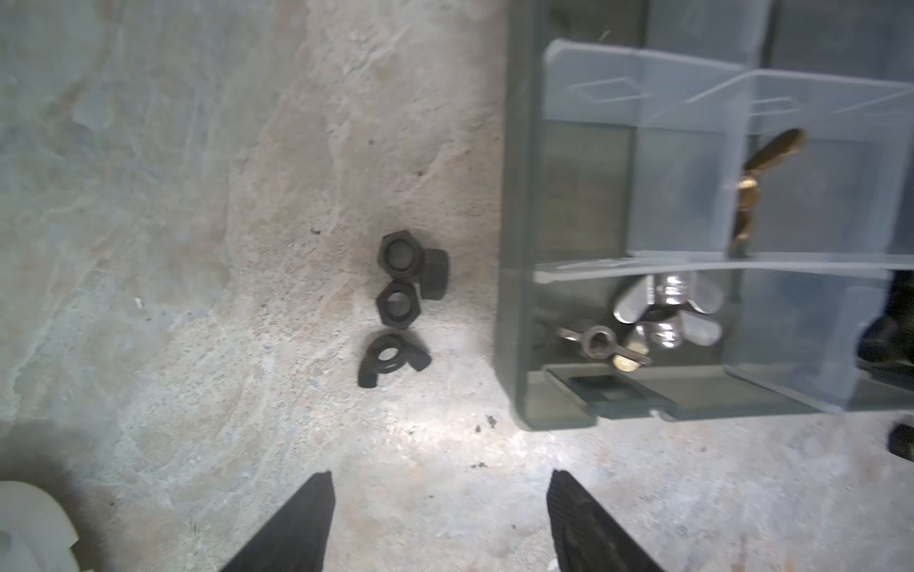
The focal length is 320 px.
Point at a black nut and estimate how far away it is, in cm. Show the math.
Location: (398, 301)
Opposite edges: (378, 310), (418, 299)
Size in the image = sqrt((418 - 378)^2 + (310 - 299)^2) = 41 px
Physical size: about 2.0 cm
Distance from the camera = focal length * physical size / size in the image = 320 * 2.0 / 41 = 15.6 cm
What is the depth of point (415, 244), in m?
0.153
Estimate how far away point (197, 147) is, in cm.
14.7
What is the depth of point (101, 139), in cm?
14.2
